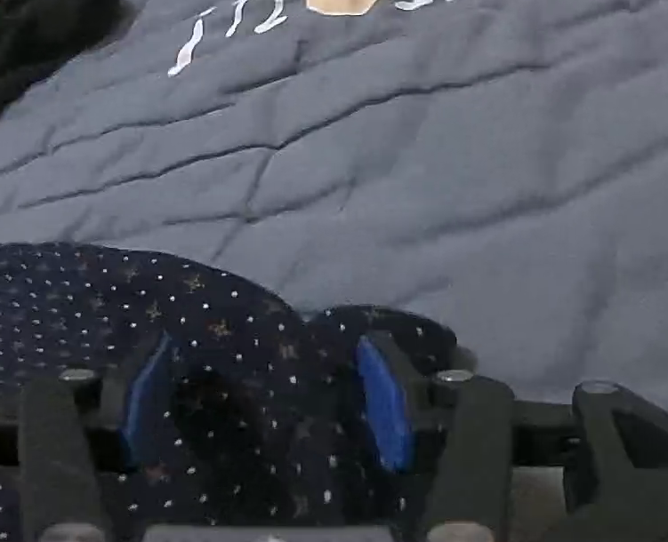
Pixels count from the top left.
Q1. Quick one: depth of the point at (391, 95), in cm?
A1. 30 cm

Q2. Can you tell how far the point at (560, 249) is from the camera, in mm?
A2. 207 mm

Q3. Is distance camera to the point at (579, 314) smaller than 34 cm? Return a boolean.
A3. true

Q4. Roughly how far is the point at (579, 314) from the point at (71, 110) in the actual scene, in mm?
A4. 342 mm

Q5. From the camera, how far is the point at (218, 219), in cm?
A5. 28 cm

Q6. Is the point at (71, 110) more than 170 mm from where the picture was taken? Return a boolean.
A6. true

